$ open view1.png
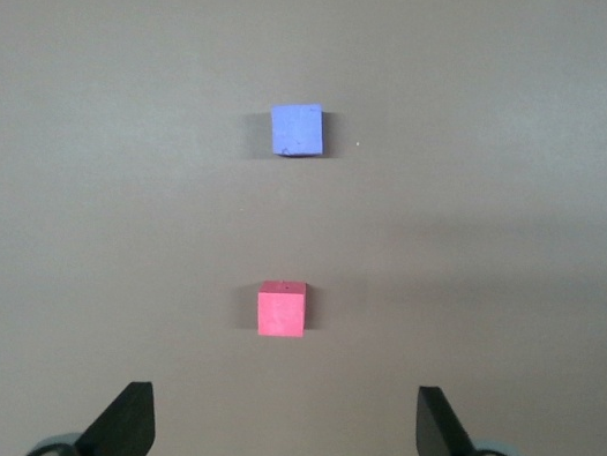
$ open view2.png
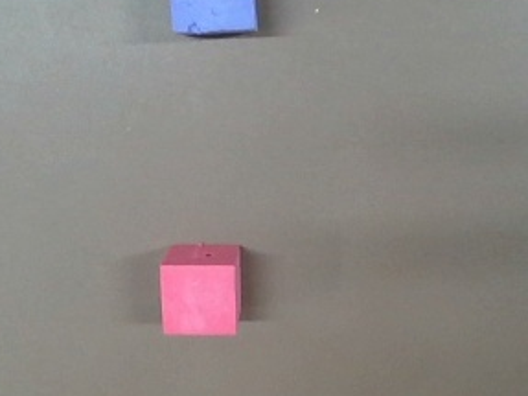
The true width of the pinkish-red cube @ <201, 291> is 0.06 m.
